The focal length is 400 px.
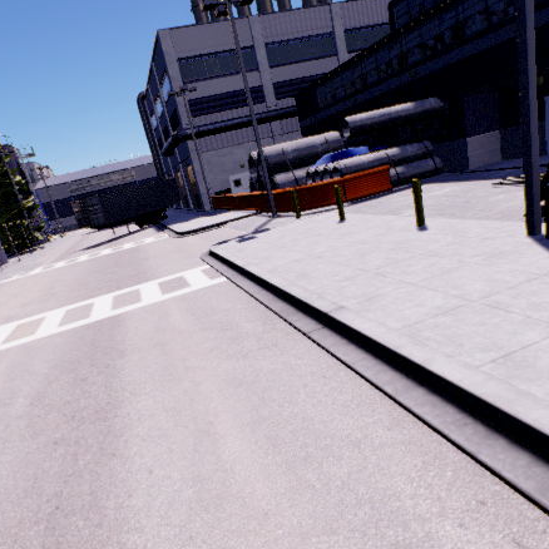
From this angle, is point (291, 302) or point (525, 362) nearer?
point (525, 362)

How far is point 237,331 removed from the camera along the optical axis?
7126 mm

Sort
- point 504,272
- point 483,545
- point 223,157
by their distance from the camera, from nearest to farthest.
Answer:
point 483,545, point 504,272, point 223,157

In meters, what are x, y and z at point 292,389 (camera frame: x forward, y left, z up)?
(4.92, -0.21, -1.41)

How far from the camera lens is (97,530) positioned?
3334 millimetres

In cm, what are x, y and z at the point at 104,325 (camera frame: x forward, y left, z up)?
(930, 408, -121)

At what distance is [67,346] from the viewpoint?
8.37 meters

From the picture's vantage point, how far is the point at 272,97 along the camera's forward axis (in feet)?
122

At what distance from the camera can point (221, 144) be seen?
1439 inches

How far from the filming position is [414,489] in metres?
3.17

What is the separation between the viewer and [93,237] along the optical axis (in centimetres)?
4092

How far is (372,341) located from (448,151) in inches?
768

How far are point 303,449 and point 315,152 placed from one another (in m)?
24.8

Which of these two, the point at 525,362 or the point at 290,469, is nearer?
the point at 290,469

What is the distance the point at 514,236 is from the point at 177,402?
705cm

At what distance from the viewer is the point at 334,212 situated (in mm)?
17771

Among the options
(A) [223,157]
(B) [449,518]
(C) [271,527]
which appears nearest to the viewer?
(B) [449,518]

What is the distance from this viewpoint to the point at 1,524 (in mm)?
3615

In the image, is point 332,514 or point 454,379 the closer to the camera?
point 332,514

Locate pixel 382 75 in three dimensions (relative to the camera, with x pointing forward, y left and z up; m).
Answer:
(24.73, -6.34, 11.77)

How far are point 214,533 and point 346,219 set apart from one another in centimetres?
1224

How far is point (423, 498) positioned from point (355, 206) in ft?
52.3

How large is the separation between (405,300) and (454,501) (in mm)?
3509
